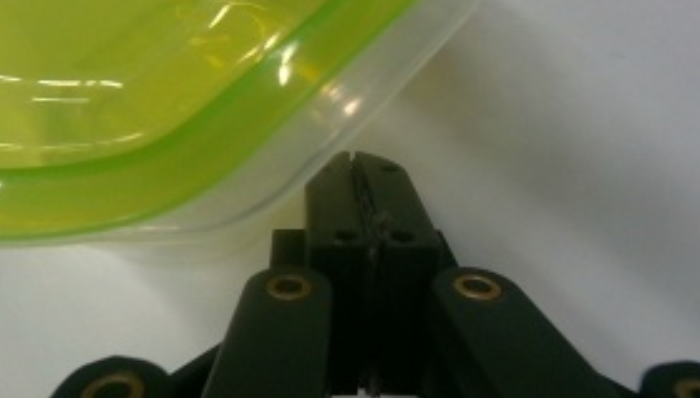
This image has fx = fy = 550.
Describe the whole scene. A clear plastic container with a shiny yellow-green lid is partly in view at the upper left, on a plain white surface. A black gripper with brass-coloured rings at its joints reaches in from the bottom, with its jaws closed. The rest of the surface is empty apart from some soft shadows.
i need the depth for the spot at (x=467, y=240) 11.5cm
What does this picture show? A black gripper with closed jaws is beside a clear plastic container with a bright green lid.
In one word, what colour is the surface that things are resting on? White
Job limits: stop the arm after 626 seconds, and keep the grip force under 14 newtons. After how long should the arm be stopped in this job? The arm should be stopped after 626 seconds.
